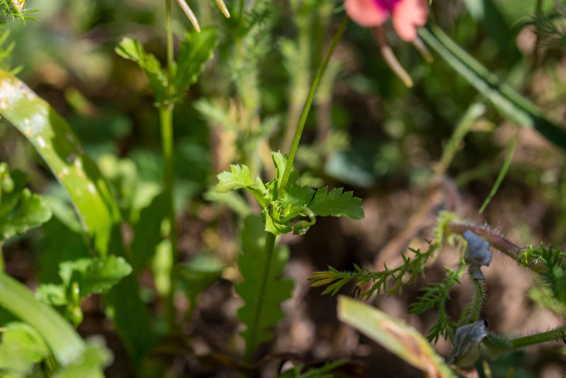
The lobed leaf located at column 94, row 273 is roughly 1.1 centimeters across.
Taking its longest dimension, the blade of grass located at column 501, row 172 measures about 2.9 centimeters.
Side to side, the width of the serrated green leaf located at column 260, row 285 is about 1.9 centimeters.
